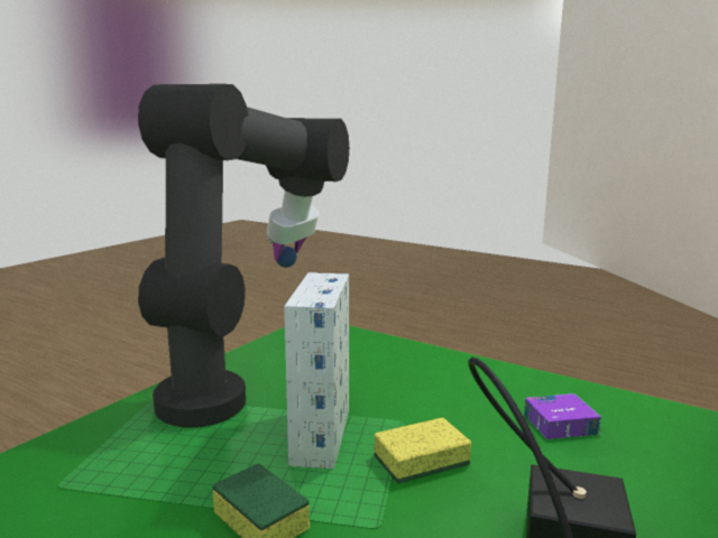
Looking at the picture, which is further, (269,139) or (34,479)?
(269,139)

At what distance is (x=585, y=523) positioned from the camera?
0.57m

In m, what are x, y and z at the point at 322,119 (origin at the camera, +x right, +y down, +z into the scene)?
(-0.059, -0.244, 0.972)

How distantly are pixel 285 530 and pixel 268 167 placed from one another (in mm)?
581

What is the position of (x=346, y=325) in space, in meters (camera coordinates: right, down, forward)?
(-0.018, 0.080, 0.841)

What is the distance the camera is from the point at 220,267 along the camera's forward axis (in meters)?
0.84

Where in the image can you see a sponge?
(422,450)

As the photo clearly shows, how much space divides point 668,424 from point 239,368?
69.7 cm

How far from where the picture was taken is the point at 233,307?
881 millimetres

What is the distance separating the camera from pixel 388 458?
0.75m

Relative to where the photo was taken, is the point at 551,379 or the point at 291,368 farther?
the point at 551,379

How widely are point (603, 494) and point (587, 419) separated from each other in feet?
0.79

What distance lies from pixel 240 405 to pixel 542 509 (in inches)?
18.83

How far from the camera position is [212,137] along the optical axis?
78.9 centimetres

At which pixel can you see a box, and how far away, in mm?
(562, 416), 843 mm

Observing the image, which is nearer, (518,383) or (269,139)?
(269,139)

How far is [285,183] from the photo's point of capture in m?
1.02

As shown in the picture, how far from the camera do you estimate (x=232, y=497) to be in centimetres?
64.9

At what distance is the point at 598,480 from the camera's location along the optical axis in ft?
2.09
